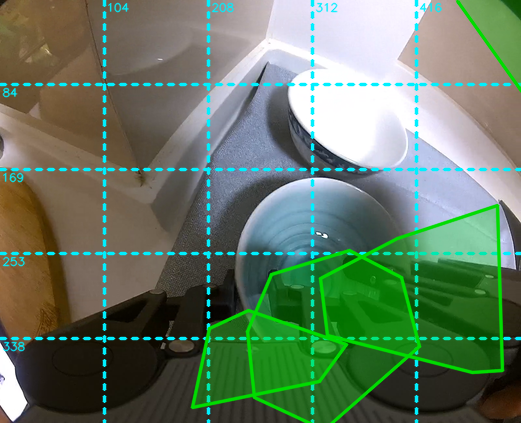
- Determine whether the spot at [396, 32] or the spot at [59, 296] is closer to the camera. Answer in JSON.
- {"answer": "spot at [59, 296]"}
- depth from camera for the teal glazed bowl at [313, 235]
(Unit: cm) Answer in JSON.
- {"answer_cm": 18.6}
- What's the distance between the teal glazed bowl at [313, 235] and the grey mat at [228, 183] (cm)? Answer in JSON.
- {"answer_cm": 8.2}
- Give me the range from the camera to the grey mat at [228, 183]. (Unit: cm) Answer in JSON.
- {"answer_cm": 20.2}
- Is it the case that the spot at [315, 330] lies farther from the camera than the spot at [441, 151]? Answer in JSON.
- {"answer": false}
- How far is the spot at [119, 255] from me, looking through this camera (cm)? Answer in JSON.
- {"answer_cm": 17.2}
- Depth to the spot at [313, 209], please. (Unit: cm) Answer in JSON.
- {"answer_cm": 17.6}
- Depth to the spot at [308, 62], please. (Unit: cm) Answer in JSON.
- {"answer_cm": 23.9}
